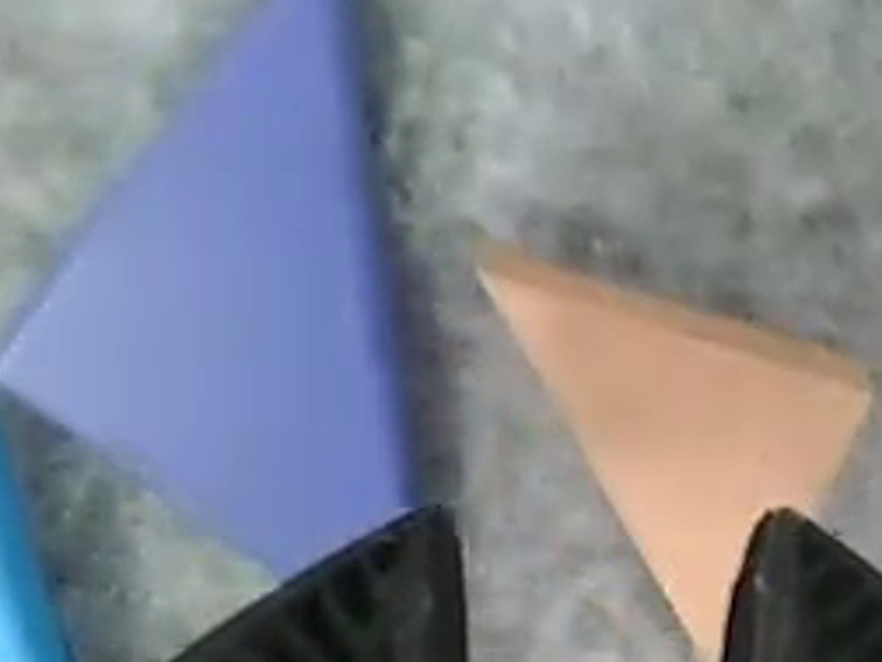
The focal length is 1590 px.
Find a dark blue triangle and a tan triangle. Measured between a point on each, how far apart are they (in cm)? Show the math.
Dark blue triangle: pixel (208, 338), depth ≈ 13.7 cm
Tan triangle: pixel (712, 418), depth ≈ 14.2 cm
Gap in the image plane ≈ 4.4 cm
Depth gap = 14.2 - 13.7 = 0.5 cm
Total distance = sqrt(gap in the image plane^2 + depth gap^2) = sqrt(4.4^2 + 0.5^2) = 4.4 cm
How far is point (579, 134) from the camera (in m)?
0.138
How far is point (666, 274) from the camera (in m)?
0.142
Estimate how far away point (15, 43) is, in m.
0.136
